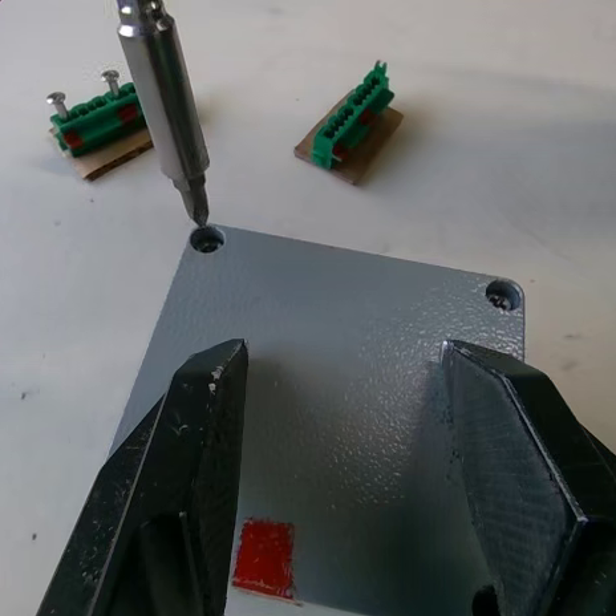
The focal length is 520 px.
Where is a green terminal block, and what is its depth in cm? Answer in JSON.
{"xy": [349, 124], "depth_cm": 19.4}
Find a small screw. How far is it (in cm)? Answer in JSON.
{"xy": [57, 97], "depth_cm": 18.4}
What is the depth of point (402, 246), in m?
0.184
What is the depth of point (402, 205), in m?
0.193
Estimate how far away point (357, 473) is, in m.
0.089
